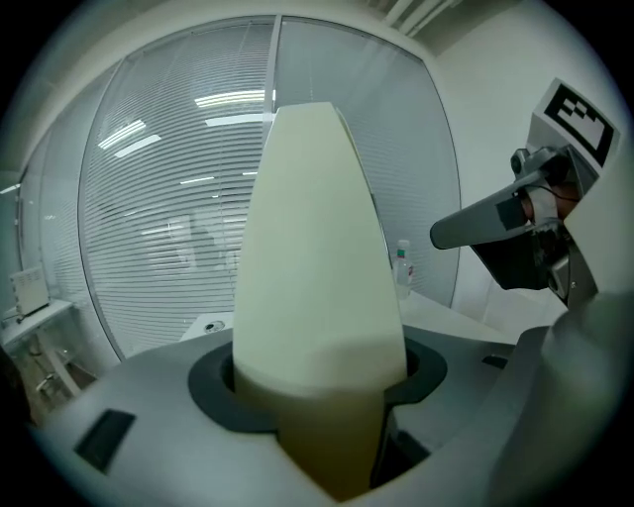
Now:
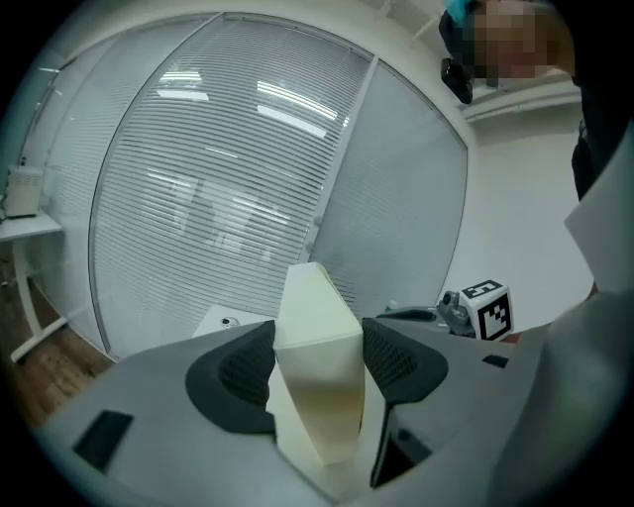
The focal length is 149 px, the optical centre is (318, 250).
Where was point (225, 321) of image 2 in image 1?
[209, 326]
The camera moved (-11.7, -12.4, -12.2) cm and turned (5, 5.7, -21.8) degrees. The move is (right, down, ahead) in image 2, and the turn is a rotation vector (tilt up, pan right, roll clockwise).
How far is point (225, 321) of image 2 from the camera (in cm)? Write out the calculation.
Match in image 1: (209, 326)
Lens distortion: too large to triangulate
Estimated depth ≈ 43.5 cm
